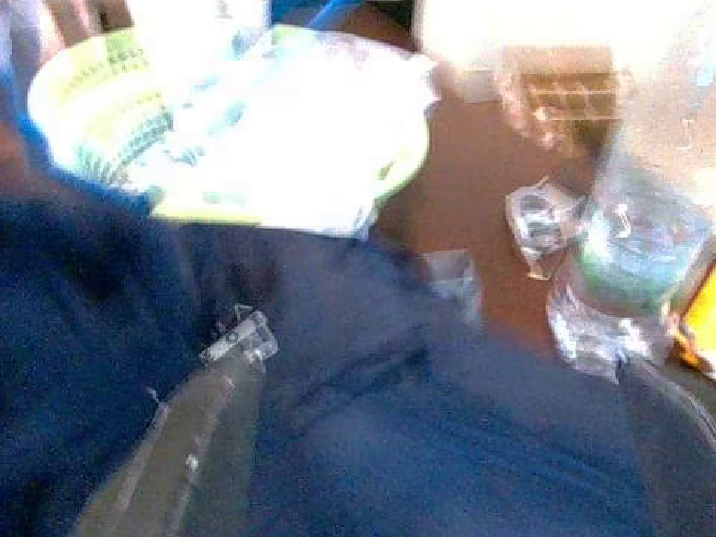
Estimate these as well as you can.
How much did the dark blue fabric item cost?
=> The photo can't tell us its price.
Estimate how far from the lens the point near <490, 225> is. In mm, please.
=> Its depth is about 445 millimetres.
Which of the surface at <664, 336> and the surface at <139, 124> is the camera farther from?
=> The surface at <139, 124> is the more distant one.
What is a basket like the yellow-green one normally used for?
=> Holding or carrying things.
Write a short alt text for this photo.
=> A blurry view of dark blue fabric in front of a brown surface holding a yellow-green basket and clear plastic items.
